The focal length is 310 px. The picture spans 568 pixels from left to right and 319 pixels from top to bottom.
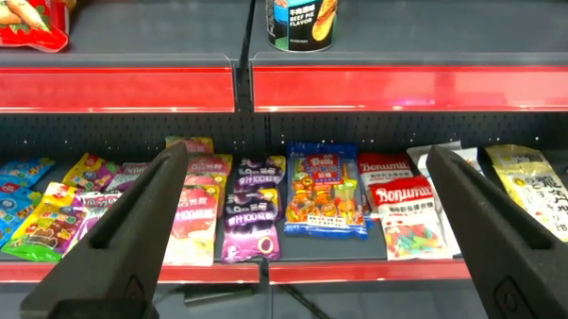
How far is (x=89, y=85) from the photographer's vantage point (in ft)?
0.936

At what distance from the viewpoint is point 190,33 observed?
12.54 inches

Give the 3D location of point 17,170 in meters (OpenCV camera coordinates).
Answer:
(-0.619, 0.025, 0.719)

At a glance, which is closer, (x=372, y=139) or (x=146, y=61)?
(x=146, y=61)

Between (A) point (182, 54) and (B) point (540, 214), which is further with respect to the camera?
(B) point (540, 214)

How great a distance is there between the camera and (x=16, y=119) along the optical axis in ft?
2.322

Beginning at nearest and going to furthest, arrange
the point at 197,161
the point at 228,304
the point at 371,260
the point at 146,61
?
the point at 146,61 → the point at 371,260 → the point at 197,161 → the point at 228,304

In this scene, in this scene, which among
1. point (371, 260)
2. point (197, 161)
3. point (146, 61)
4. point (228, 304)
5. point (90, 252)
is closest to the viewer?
point (90, 252)

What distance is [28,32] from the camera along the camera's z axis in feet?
0.965

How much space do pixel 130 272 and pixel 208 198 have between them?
56.0 centimetres

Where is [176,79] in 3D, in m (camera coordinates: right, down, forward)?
(-0.096, -0.071, 0.280)

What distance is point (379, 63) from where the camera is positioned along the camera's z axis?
27.4cm

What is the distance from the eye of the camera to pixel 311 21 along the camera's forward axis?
0.267 m

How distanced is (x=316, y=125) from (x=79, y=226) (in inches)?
21.57

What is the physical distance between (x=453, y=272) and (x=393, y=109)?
461 millimetres

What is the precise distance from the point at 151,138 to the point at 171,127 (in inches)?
2.50

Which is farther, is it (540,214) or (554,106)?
(540,214)

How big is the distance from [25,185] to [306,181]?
633 mm

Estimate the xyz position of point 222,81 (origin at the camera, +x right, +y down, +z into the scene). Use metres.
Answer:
(-0.055, -0.069, 0.280)

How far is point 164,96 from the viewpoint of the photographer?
0.936 ft

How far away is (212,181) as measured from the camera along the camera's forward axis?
0.663 meters

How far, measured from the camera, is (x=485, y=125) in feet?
2.383

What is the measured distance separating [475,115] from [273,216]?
20.27 inches
